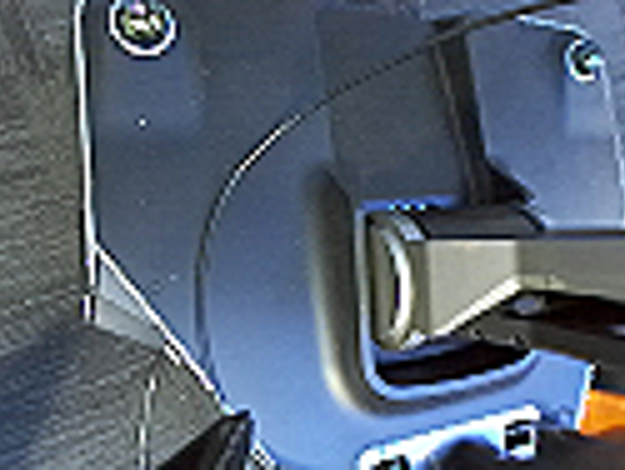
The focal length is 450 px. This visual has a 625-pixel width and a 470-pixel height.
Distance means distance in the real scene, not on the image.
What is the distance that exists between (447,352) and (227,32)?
1.318 ft

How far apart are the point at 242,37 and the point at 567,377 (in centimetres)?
51.2

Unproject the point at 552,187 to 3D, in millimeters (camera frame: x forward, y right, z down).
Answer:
(575, 307, -61)

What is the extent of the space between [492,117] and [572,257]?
0.967 ft

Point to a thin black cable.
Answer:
(262,152)

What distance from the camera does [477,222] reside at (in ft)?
1.288

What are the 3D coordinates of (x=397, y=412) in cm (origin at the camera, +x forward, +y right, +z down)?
(44.5, 8.5, 17.8)

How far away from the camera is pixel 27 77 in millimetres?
621

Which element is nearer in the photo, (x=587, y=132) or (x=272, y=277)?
(x=272, y=277)

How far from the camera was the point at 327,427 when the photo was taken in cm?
42.5

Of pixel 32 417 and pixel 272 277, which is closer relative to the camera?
pixel 272 277

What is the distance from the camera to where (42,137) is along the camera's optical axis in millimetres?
630

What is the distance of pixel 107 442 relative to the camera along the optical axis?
0.666 metres

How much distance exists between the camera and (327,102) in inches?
18.84

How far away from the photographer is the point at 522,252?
32.5cm

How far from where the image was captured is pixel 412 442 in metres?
0.442

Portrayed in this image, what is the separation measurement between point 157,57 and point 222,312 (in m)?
0.243
